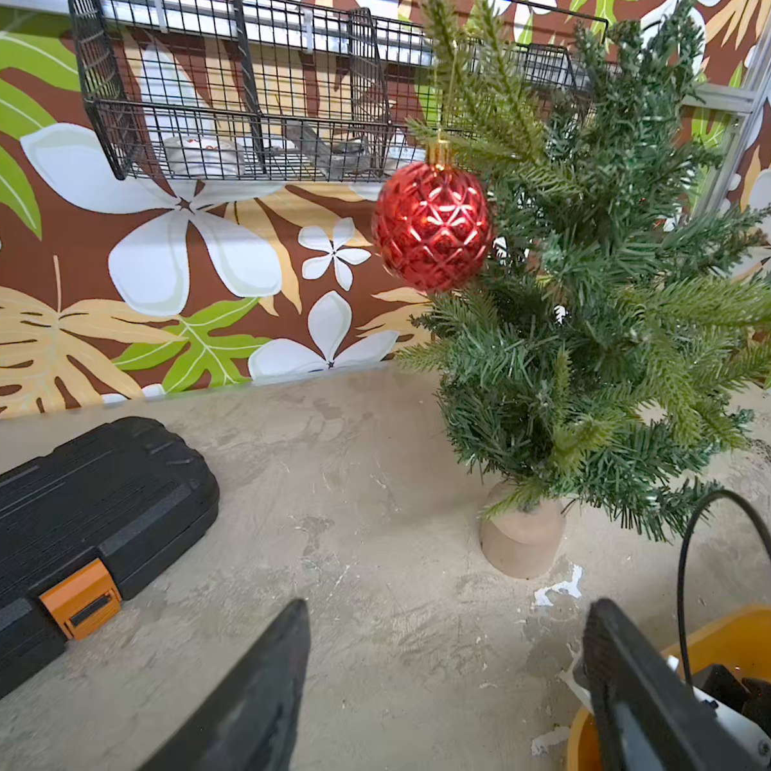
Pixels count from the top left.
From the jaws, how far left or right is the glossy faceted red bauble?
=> 9 millimetres left
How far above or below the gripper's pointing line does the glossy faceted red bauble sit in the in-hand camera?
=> 62 millimetres up
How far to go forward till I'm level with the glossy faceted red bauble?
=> ~132 millimetres
